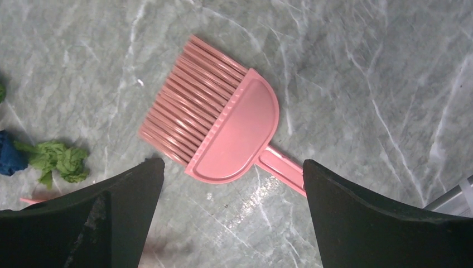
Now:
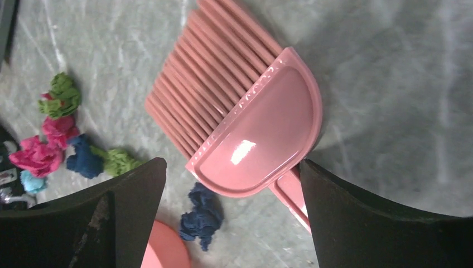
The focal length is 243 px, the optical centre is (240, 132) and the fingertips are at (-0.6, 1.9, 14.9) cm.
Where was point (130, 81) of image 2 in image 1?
[74, 79]
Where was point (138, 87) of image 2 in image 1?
[83, 84]
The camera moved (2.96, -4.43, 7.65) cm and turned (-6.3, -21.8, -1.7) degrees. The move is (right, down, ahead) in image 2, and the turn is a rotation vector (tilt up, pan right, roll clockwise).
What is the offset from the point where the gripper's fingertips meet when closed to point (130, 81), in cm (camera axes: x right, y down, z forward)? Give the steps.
In image 1: (74, 79)
Lens distortion: small
Without the rotation = (74, 79) rotated by (6.3, 21.8, 1.7) degrees = (185, 58)
Disparity in x = 185 − 130 = 55 px
Pixels from centre = 185 − 240 = -55 px
Depth = (focal length × move right − pixels from centre × move ahead) / disparity = (243 × 2.96 − (-55) × 7.65) / 55 = (719.28 − (-420.75)) / 55 = 1140.03 / 55 = 20.7 cm
Right of the camera = (x − centre x) × depth / focal length = (130 − 240) × 20.7 / 243 = -9.4 cm
Down from the camera = (y − centre y) × depth / focal length = (81 − 132) × 20.7 / 243 = -4.3 cm
Offset = (right, down, depth) − fingertips = (-9.4, -4.3, 20.7) − (-0.6, 1.9, 14.9) = (-8.8, -6.2, 5.8) cm
Between the fingers? no
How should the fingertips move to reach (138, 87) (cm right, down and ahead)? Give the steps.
In image 1: (83, 84)
Lens distortion: small
Without the rotation = (83, 84) rotated by (6.3, 21.8, 1.7) degrees = (192, 62)
Disparity in x = 192 − 138 = 54 px
Pixels from centre = 192 − 240 = -48 px
Depth = (focal length × move right − pixels from centre × move ahead) / disparity = (243 × 2.96 − (-48) × 7.65) / 54 = (719.28 − (-367.2)) / 54 = 1086.48 / 54 = 20.1 cm
Right of the camera = (x − centre x) × depth / focal length = (138 − 240) × 20.1 / 243 = -8.4 cm
Down from the camera = (y − centre y) × depth / focal length = (87 − 132) × 20.1 / 243 = -3.7 cm
Offset = (right, down, depth) − fingertips = (-8.4, -3.7, 20.1) − (-0.6, 1.9, 14.9) = (-7.8, -5.6, 5.2) cm
Between the fingers? no
